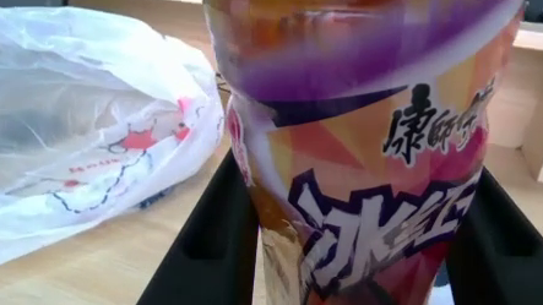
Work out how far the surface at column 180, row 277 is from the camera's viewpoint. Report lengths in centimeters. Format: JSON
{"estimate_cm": 7.7}

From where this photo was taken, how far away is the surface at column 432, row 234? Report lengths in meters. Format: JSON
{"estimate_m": 0.082}

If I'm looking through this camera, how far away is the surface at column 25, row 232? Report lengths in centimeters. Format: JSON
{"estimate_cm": 33.1}

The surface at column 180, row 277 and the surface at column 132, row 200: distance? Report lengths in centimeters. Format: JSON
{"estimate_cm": 30.6}

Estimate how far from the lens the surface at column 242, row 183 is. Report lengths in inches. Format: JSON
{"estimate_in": 4.0}

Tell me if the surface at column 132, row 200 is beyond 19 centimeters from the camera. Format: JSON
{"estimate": true}

